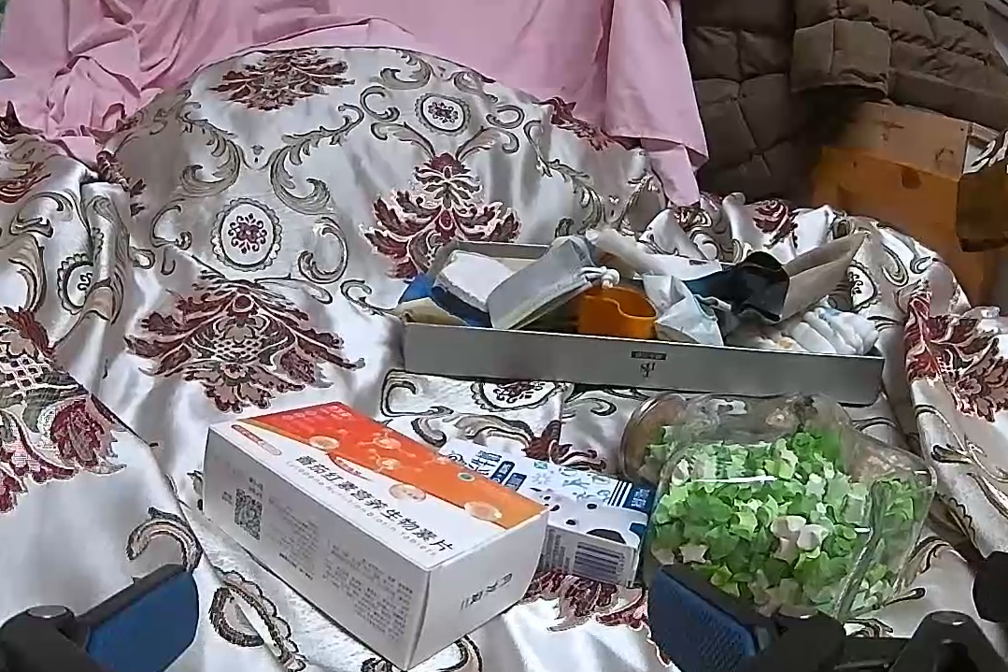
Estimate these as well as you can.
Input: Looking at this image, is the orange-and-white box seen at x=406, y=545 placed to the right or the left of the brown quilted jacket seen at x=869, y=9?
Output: left
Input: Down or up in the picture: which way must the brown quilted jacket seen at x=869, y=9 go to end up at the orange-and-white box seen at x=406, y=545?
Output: down
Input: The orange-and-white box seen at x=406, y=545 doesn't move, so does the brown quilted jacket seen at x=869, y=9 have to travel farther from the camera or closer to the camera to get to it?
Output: closer
